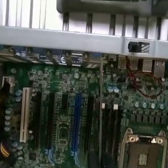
Q: Estimate the real-world distance between pixel (102,133) and pixel (56,51).
A: ~18.6 centimeters
Q: What's the range from the camera to pixel (85,92)?
A: ~35.3 centimeters
Q: What's the camera's distance to pixel (15,100)?
A: ~34.7 centimeters
Q: Which is nearest the camera out of pixel (102,133) and pixel (56,51)?
A: pixel (56,51)
Q: Let me know the depth of pixel (40,22).
A: ~36.5 centimeters
Q: what depth is pixel (151,87) at
A: ~34.9 centimeters
Q: Let me know the depth of pixel (7,129).
A: ~34.0 centimeters
Q: I'd like to know the distance between pixel (85,92) and pixel (40,22).
A: ~13.9 centimeters
